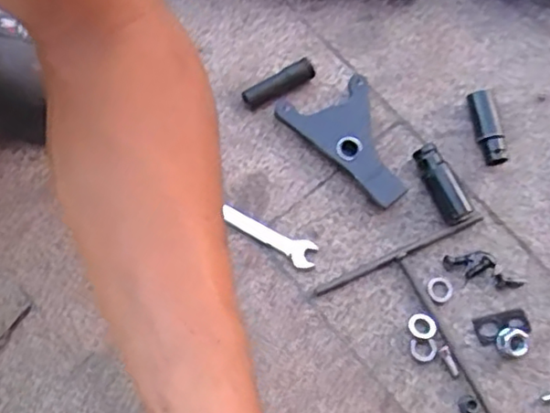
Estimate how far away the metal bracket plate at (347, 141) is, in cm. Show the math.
Edges: (352, 76), (397, 200)
True span ≈ 13.0 cm
Span in the image = √((397 - 352)² + (200 - 76)²) = 132 px
Focal length ≈ 620 px
Distance = focal length × true span / span in the image = 620 × 13.0 / 132 = 61.1 cm
